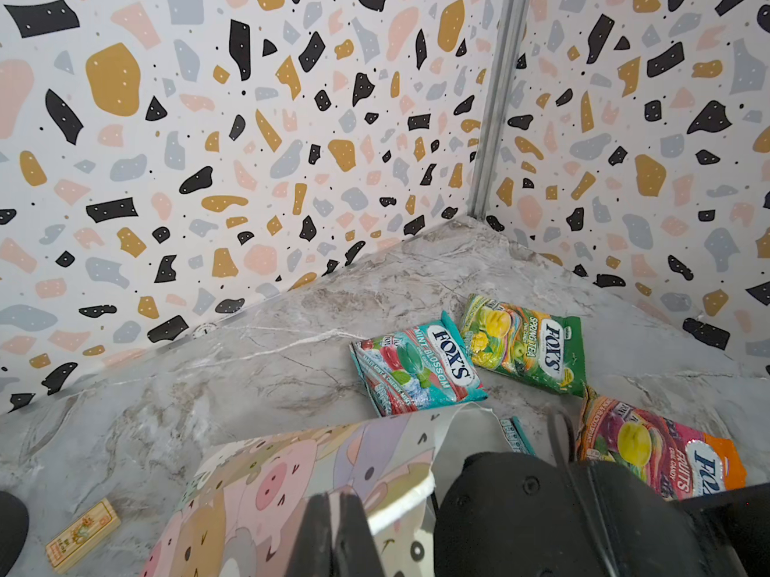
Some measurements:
3D distance between the teal packet at <415, 368> and the small wooden block at <97, 523>: 37cm
length of the green packet at <528, 344>: 16cm
the green packet at <528, 344> depth (from camera): 52cm
